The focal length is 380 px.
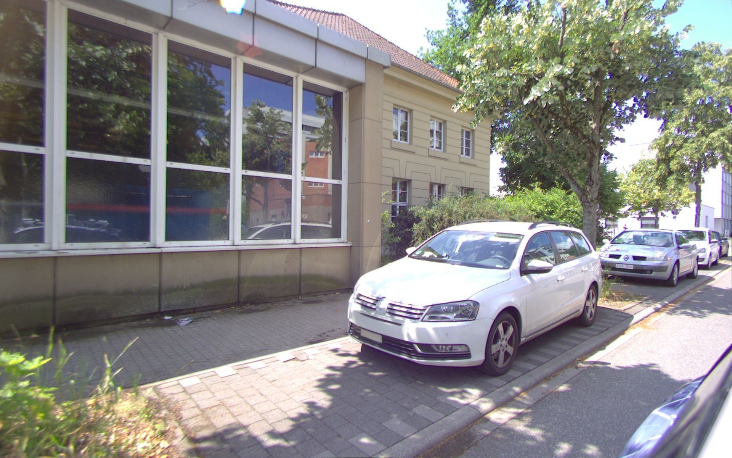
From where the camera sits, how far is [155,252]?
5.40 metres

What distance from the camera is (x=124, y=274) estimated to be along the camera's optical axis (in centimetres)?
517

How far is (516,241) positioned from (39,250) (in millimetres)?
5830

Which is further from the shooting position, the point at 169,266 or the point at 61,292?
the point at 169,266

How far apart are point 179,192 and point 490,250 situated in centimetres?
474

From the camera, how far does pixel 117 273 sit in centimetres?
511

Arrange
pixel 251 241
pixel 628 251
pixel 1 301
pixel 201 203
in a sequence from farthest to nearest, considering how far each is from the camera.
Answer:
pixel 628 251, pixel 201 203, pixel 251 241, pixel 1 301

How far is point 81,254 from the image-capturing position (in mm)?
4820

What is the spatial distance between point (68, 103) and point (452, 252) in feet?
18.1

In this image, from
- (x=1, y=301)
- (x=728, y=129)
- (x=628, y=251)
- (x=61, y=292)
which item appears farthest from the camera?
(x=728, y=129)

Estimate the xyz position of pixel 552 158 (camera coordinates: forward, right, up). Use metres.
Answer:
(8.34, 4.22, 1.40)

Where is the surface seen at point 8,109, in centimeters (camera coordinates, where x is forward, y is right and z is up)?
(1607, -1495, 470)

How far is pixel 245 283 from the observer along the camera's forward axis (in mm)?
6271

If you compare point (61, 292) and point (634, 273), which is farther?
point (634, 273)

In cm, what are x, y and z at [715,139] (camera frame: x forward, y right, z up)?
(1562, 1465, 339)

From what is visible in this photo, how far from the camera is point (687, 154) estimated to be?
16841 millimetres

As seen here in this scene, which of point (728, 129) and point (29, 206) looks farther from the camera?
point (728, 129)

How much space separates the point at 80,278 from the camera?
4831mm

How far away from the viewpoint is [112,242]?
5208 millimetres

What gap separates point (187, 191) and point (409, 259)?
3.59 m

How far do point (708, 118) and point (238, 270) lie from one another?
21422mm

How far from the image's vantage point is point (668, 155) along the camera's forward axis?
57.2 ft

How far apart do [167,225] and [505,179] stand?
3023cm
